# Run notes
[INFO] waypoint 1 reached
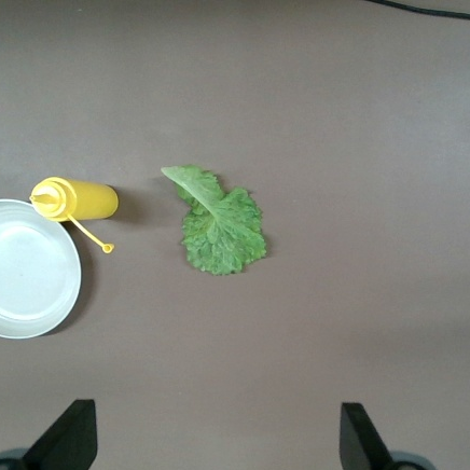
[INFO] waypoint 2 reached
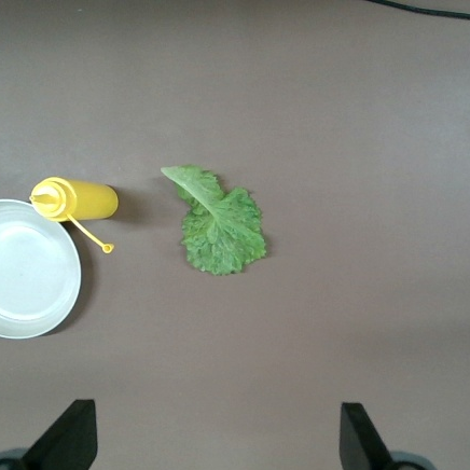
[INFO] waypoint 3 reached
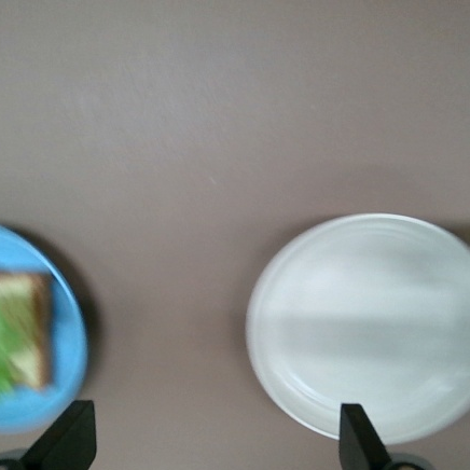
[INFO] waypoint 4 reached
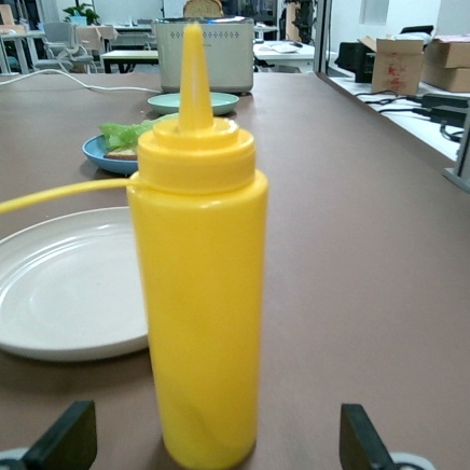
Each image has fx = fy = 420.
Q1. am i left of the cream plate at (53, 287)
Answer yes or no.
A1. no

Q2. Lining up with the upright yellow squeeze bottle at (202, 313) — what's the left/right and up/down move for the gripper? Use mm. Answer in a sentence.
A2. Move the gripper 6 mm to the left and 44 mm up.

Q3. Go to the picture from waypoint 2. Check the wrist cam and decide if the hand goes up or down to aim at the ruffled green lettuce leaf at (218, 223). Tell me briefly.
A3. In the picture, up.

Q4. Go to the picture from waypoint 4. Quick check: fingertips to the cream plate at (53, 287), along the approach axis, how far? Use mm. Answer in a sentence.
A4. The cream plate at (53, 287) is 153 mm ahead.

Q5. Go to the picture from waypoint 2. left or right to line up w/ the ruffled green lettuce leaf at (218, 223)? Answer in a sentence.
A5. The answer is left.

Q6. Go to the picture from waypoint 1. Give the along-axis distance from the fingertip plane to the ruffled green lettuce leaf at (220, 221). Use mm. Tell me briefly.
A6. 409 mm in the pointing direction.

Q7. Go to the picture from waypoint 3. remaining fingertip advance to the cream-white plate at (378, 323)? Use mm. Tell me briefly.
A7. About 185 mm.

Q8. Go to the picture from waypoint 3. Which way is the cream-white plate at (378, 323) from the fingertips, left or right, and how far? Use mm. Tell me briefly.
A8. Best guess: 120 mm to the right.

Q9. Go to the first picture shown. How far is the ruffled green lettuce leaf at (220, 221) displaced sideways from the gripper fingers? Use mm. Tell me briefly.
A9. Best guess: 24 mm to the left.

